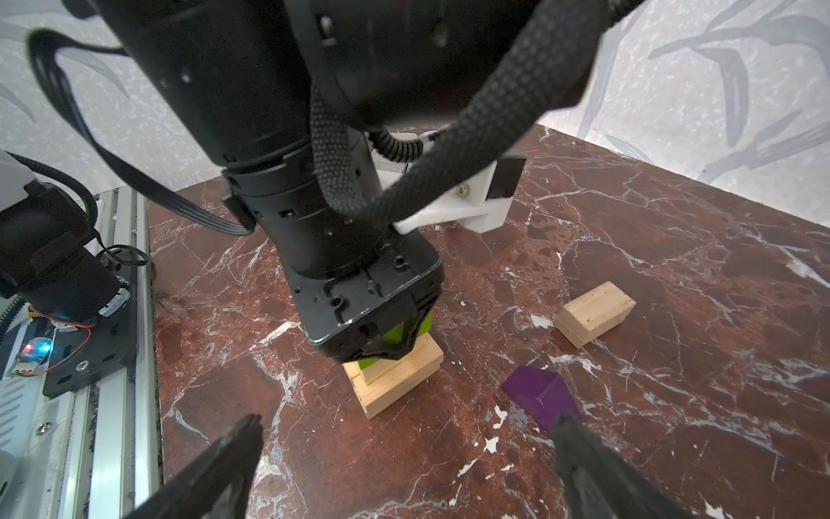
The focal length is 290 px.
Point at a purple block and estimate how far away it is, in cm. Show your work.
Position in the image: (537, 388)
Edges: (529, 414), (564, 379)
Size in pixels = √((564 − 529)² + (414 − 379)²) = 49 px
True size ≈ 3.7 cm
Depth = focal length × true size ÷ size in pixels = 290 × 3.7 ÷ 49 = 21.9 cm
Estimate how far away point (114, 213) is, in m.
0.498
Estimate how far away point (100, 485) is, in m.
0.225
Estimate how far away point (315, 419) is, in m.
0.248
